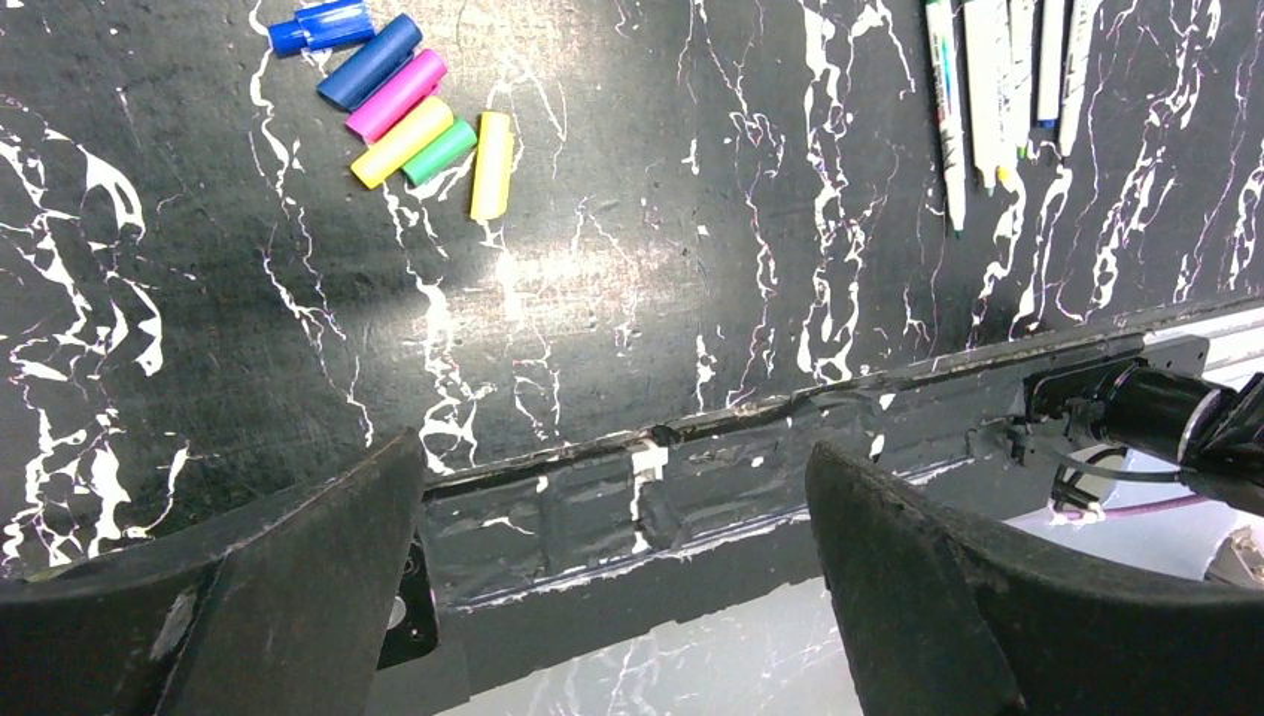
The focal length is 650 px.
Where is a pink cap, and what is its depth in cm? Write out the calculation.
Pixel: (415, 81)
Edge pixels: (357, 132), (440, 59)
Size in pixels = sqrt((440 - 357)^2 + (132 - 59)^2) = 111 px
Real size: about 4.1 cm
Distance = focal length * real size / size in pixels = 650 * 4.1 / 111 = 24.0 cm
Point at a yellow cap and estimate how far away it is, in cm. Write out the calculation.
Pixel: (428, 120)
Edge pixels: (359, 177), (447, 105)
Size in pixels = sqrt((447 - 359)^2 + (177 - 105)^2) = 114 px
Real size: about 4.3 cm
Distance = focal length * real size / size in pixels = 650 * 4.3 / 114 = 24.5 cm
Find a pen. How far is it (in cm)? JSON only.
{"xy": [941, 41], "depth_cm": 32.9}
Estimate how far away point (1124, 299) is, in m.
0.460
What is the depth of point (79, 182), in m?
0.216
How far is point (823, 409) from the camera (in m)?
0.382
